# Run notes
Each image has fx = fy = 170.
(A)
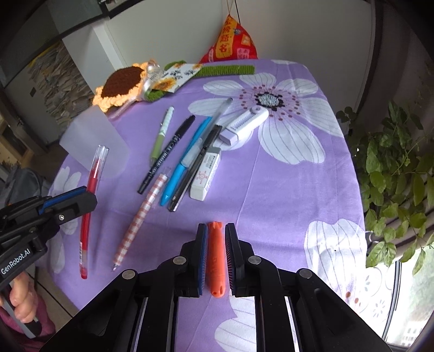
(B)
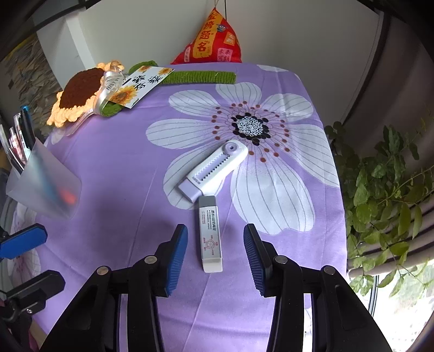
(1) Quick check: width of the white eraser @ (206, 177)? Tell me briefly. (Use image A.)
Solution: 1.8 centimeters wide.
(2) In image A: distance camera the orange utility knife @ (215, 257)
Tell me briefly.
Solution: Looks like 13.3 centimeters.
